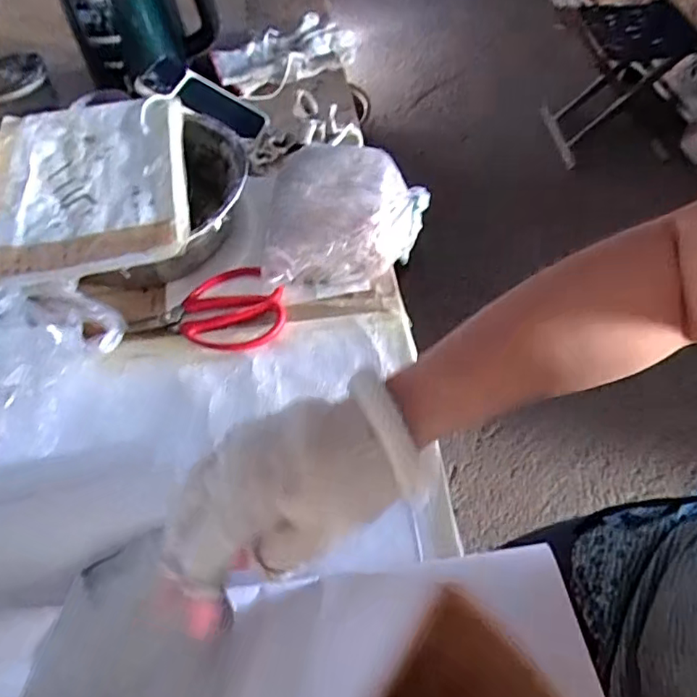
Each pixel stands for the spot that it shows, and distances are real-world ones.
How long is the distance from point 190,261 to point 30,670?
13.62 inches

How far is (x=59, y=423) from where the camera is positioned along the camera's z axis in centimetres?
44.8

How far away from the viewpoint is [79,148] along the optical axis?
21.58 inches

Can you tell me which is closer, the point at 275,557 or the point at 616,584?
the point at 275,557

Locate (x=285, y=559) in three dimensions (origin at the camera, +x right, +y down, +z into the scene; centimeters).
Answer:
(-3.0, 10.2, 27.5)

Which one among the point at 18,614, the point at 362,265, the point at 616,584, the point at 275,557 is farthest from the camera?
the point at 362,265

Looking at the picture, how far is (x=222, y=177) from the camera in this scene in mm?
587

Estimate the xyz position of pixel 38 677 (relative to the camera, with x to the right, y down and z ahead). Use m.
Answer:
(-0.170, 0.180, 0.311)

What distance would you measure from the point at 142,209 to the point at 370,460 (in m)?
0.34

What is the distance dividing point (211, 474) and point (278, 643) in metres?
0.13

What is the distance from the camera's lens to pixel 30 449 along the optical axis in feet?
1.45

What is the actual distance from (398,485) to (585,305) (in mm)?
135

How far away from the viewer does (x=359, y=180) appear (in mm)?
527

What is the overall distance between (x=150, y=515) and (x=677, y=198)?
2048mm

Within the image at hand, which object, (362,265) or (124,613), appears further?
(362,265)

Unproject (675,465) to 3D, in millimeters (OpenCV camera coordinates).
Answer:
(628, 224, 1096)

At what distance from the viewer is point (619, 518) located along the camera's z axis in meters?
0.46

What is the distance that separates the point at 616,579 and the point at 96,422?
408 mm

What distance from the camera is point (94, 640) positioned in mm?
325

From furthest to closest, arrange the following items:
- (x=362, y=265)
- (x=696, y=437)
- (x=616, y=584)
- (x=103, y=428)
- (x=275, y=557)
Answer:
(x=696, y=437) > (x=362, y=265) > (x=103, y=428) > (x=616, y=584) > (x=275, y=557)

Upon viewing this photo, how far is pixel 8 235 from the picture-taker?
0.47m

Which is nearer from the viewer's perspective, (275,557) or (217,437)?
(275,557)

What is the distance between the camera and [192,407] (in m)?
0.47
